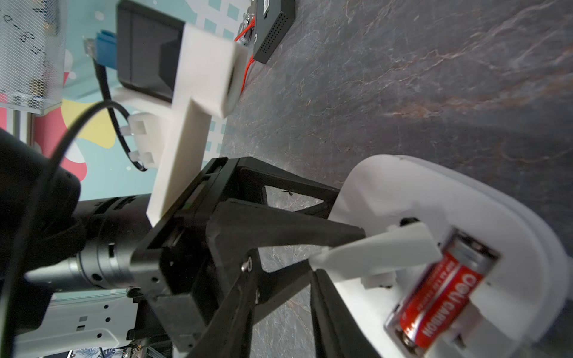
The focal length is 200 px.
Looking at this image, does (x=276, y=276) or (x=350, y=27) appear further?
(x=350, y=27)

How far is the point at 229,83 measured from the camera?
0.086 m

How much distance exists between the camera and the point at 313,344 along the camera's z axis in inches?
7.31

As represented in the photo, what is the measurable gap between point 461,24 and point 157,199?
0.196 meters

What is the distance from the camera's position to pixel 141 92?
3.57 inches

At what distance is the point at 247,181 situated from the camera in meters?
0.146

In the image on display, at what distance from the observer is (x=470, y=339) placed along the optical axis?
76 mm

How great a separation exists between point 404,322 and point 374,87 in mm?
153

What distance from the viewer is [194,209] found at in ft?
0.334

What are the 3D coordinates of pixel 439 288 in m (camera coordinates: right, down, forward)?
(0.066, 0.045, 0.084)

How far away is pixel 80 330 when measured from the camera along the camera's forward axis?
0.297m

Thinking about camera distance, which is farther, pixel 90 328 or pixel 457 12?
pixel 90 328

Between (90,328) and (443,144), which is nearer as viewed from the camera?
(443,144)

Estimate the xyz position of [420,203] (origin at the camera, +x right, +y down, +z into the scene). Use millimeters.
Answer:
(66, 13, 96)

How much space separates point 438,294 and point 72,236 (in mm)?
189

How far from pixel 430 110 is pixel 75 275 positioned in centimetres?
24.8

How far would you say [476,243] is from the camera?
7.7 cm

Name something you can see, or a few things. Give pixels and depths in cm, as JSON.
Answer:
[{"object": "battery", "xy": [443, 287], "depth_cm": 8.3}]
